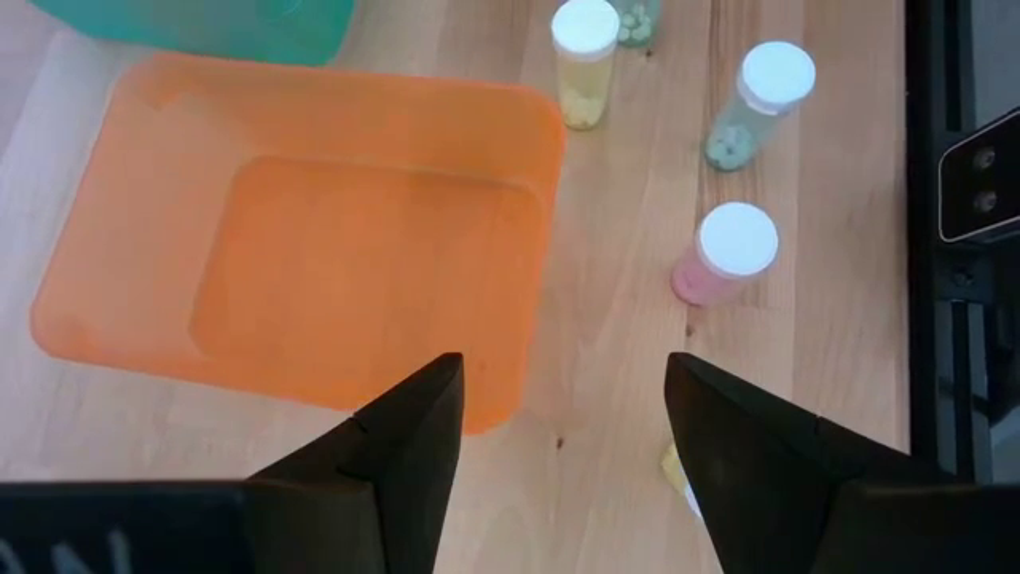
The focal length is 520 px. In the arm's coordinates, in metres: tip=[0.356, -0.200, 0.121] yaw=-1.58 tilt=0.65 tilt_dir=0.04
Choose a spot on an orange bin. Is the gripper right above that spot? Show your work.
Orange bin: pixel (303, 239)
Spot straight below the gripper: (550, 418)
Gap right in the image ~ -0.122 m
Gap up in the image ~ 0.089 m
Image right, in the arm's axes = (cos(yaw), sin(yaw)) = (cos(-1.58), sin(-1.58)) = (-0.009, -1.000)
Image up, in the arm's axes = (-sin(yaw), cos(yaw)) = (1.000, -0.009)
Move = gap right * image right + gap up * image up = -0.122 * (-0.009, -1.000) + 0.089 * (1.000, -0.009) = (0.090, 0.121) m
Target = tip + move = (0.356, -0.200) + (0.090, 0.121) = (0.446, -0.079) m
Distance to move = sqrt(0.090**2 + 0.121**2) = 0.151 m
Lined up (within 0.02 m)? 0.151 >= 0.02, so no
